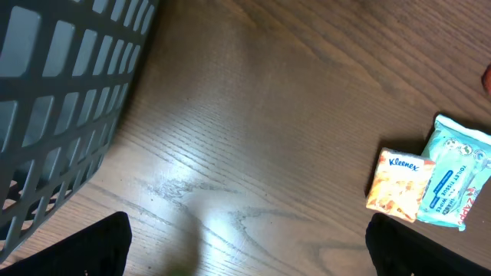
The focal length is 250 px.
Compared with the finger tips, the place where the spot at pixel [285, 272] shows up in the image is lower.
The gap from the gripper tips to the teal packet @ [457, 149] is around 0.300 metres.
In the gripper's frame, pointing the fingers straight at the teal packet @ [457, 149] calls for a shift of 0.237 metres to the right and 0.061 metres down.
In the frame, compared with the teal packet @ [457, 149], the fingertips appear lower.
